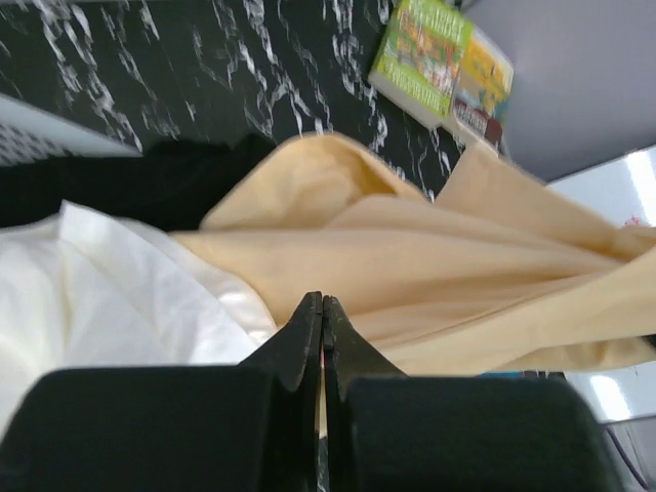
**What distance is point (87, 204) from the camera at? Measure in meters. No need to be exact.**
Around 0.28 m.

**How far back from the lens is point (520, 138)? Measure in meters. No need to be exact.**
Looks like 0.76 m.

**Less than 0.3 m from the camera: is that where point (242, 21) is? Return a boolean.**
False

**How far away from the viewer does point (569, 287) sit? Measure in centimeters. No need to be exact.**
It's roughly 17 cm from the lens.

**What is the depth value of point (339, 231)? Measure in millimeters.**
Point (339, 231) sits about 248 mm away.

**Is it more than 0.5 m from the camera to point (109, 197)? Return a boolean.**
False

